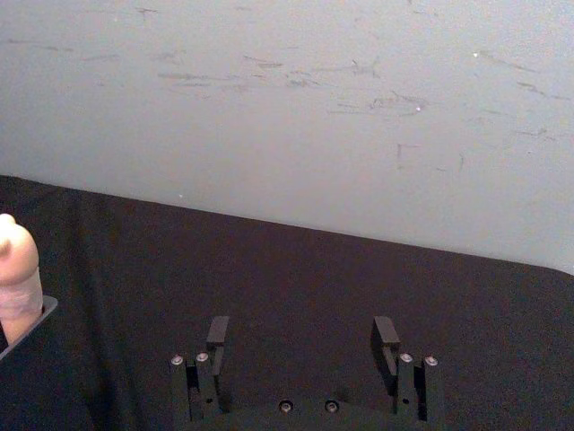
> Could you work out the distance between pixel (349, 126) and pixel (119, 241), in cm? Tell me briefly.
Around 28.0 cm, point to point.
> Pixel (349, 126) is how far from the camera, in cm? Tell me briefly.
Somewhere near 36.7 cm.
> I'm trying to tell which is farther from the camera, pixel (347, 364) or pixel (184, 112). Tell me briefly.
Pixel (184, 112) is further away.
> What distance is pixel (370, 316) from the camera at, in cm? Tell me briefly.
32.3 cm from the camera.
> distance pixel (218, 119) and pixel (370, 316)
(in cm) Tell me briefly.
Somewhere around 26.1 cm.
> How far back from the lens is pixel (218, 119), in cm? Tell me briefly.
Estimated at 39.4 cm.
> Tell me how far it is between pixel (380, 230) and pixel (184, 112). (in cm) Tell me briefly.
Straight line: 26.6 cm.
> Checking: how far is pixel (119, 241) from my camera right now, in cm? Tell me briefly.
Around 39.1 cm.
